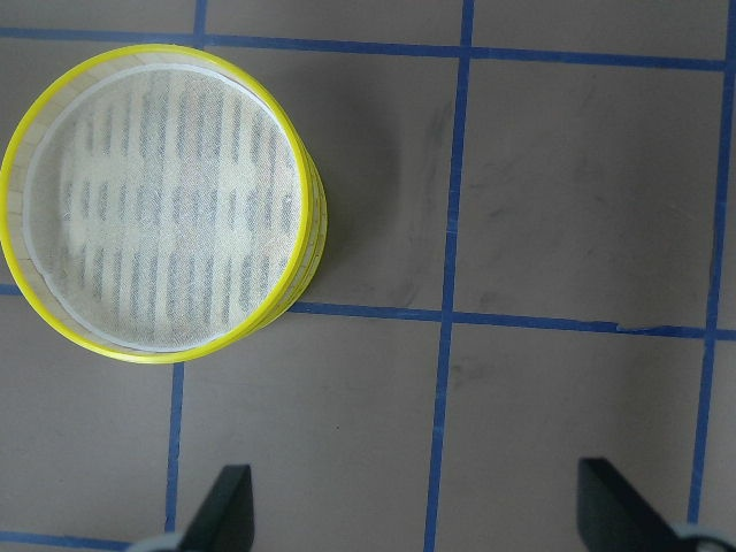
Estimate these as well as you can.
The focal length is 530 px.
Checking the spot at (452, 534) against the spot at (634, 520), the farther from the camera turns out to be the spot at (452, 534).
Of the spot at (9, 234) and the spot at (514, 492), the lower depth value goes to the spot at (9, 234).
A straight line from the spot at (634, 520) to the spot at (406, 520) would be 418 mm long.
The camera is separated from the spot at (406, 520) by 492 mm.
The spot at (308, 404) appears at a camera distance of 491 mm.
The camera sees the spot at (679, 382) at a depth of 480 mm.
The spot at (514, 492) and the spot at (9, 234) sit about 461 mm from each other.
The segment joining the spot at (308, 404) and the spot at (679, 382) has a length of 338 mm.
